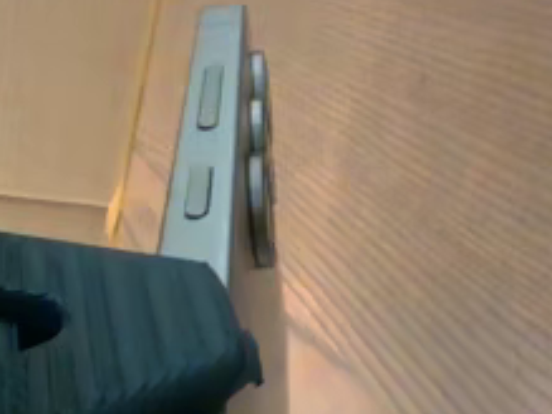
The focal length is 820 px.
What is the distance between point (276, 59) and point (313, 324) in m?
0.160

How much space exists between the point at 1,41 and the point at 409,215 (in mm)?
450

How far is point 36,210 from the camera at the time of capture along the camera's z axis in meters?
0.719

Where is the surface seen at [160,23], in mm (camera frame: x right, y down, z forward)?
(-98, -151, 694)

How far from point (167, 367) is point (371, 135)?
1.041 ft

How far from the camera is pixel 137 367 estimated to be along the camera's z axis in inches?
2.47

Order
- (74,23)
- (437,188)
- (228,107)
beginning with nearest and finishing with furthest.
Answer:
1. (228,107)
2. (437,188)
3. (74,23)

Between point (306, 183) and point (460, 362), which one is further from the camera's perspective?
point (306, 183)

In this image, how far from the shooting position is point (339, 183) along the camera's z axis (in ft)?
1.293

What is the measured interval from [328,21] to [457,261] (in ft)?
0.540

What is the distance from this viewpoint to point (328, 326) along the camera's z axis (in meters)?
0.384

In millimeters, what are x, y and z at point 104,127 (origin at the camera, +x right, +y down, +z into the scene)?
(-151, -69, 717)

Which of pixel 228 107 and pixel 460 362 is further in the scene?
pixel 460 362

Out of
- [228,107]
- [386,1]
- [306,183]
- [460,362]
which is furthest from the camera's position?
[306,183]

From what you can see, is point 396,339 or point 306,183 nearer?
point 396,339

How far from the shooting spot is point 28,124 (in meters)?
0.694

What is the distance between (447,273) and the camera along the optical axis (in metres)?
0.313

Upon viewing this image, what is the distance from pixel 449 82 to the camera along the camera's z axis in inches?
12.91

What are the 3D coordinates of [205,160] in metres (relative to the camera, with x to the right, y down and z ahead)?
(-0.010, -0.006, 0.117)

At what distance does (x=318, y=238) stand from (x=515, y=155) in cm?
13.4

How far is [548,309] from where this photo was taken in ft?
0.872

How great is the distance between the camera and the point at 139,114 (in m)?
0.719

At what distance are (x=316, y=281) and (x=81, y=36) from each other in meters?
0.381
